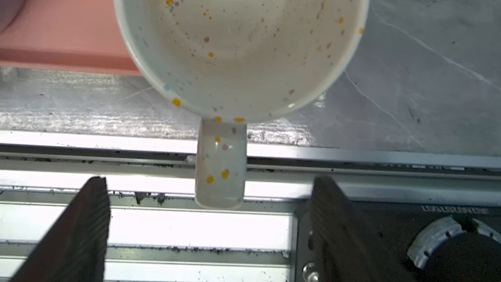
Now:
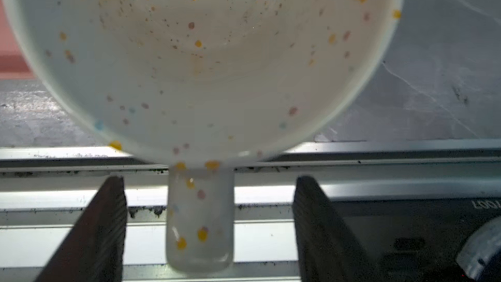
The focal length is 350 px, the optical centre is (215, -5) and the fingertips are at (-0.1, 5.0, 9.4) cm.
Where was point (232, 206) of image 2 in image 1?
[244, 165]
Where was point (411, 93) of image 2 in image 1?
[376, 110]
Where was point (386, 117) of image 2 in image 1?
[355, 129]
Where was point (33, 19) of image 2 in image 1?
[129, 14]
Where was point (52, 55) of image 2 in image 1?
[138, 39]
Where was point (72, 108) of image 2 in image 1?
[150, 74]
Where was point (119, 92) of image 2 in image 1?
[173, 71]
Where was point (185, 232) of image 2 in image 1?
[213, 172]
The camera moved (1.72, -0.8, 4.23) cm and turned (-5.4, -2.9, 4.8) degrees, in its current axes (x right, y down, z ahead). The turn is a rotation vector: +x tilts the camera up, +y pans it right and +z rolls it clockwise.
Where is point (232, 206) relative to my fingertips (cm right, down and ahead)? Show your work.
Match in image 1: (244, 165)
Lens distortion: small
Corrected for the turn = (244, 165) rotated by (5.4, 2.9, -4.8) degrees = (273, 123)
Disparity in y = 123 − 206 = -83 px
Pixels from centre = 123 − (-5) = 128 px
Depth = (focal length × move down − pixels from centre × move ahead) / disparity = (350 × (-0.8) − 128 × 4.23) / (-83) = (-280 − 541.44) / (-83) = -821.44 / (-83) = 9.9 cm
Right of the camera ≈ 0.5 cm
Down from the camera ≈ 5.6 cm
Offset = (right, down, depth) − fingertips = (0.5, 5.6, 9.9) − (-0.1, 5.0, 9.4) = (0.6, 0.6, 0.5) cm
Is that point where the fingertips would close? yes
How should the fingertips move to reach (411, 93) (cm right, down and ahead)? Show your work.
Match in image 1: (376, 110)
Lens distortion: small
Corrected for the turn = (376, 110) rotated by (5.4, 2.9, -4.8) degrees = (401, 62)
Disparity in y = 62 − 93 = -31 px
Pixels from centre = 62 − (-5) = 67 px
Depth = (focal length × move down − pixels from centre × move ahead) / disparity = (350 × (-0.8) − 67 × 4.23) / (-31) = (-280 − 283.41) / (-31) = -563.41 / (-31) = 18.2 cm
Right of the camera ≈ 10.2 cm
Down from the camera ≈ 4.8 cm
Offset = (right, down, depth) − fingertips = (10.2, 4.8, 18.2) − (-0.1, 5.0, 9.4) = (10.3, -0.2, 8.8) cm
Is that point where the fingertips would close? no
